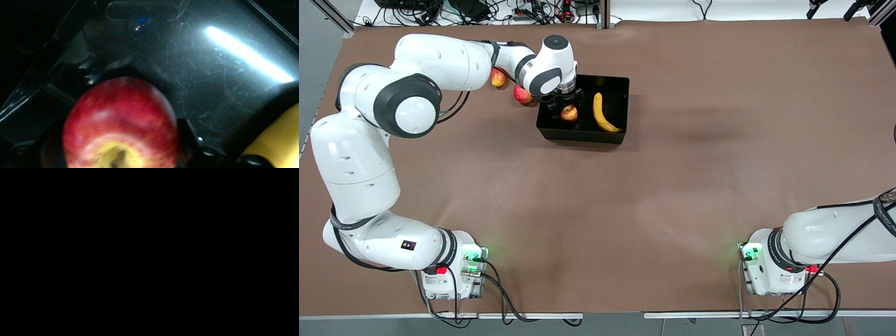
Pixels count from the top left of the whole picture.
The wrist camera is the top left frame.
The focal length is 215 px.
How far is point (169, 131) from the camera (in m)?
0.12
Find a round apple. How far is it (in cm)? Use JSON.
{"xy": [120, 132], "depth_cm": 11.2}
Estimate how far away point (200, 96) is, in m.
0.17
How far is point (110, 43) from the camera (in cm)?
16.7
